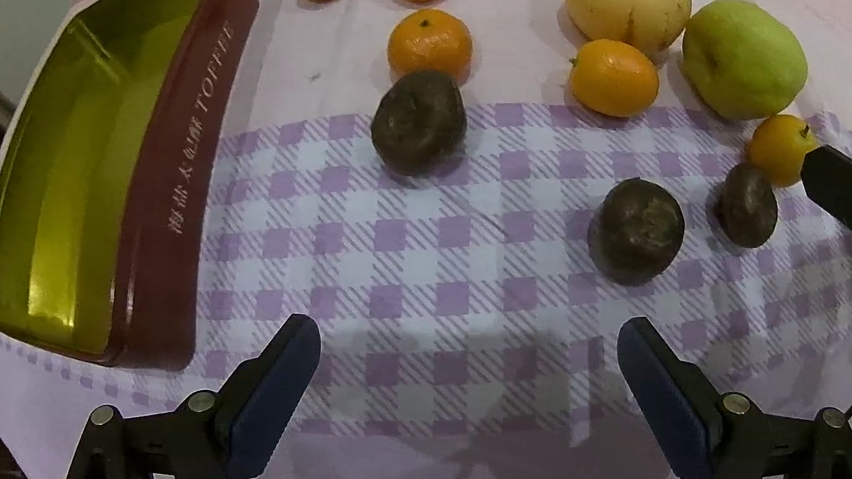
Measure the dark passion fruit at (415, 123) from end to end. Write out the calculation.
True span ≈ 3.9 cm
Opposite edges: (377, 152), (459, 91)
Apparent span = √((459 − 377)² + (152 − 91)²) = 102 px
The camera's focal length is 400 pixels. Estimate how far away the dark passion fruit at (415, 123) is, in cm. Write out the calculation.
Distance from the camera = focal length × true span ÷ apparent span = 400 × 3.9 ÷ 102 = 15.3 cm
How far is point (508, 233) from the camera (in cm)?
15.5
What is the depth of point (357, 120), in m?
0.174
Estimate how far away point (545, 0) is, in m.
0.205
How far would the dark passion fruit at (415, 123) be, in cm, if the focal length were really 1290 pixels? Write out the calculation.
Distance from the camera = focal length × true span ÷ apparent span = 1290 × 3.9 ÷ 102 = 49.3 cm
